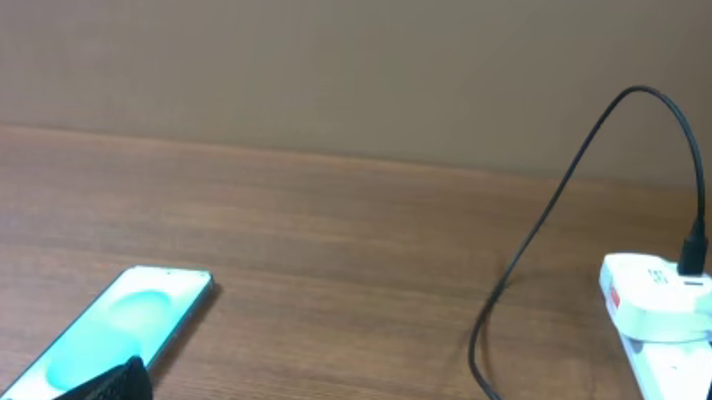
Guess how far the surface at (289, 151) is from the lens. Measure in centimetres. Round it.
Maybe 67 centimetres.
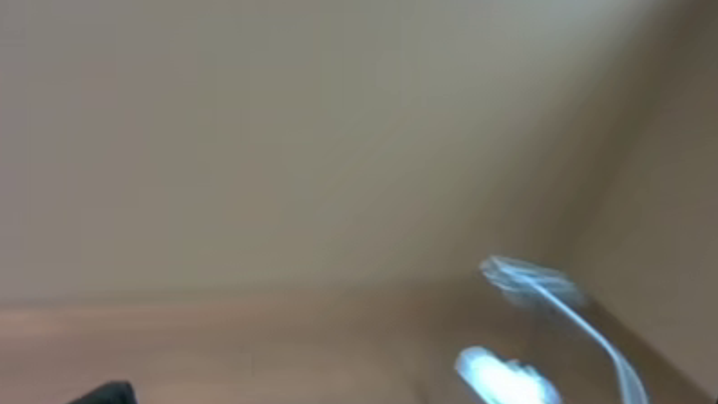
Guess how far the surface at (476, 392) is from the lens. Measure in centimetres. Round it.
Maybe 75 centimetres.
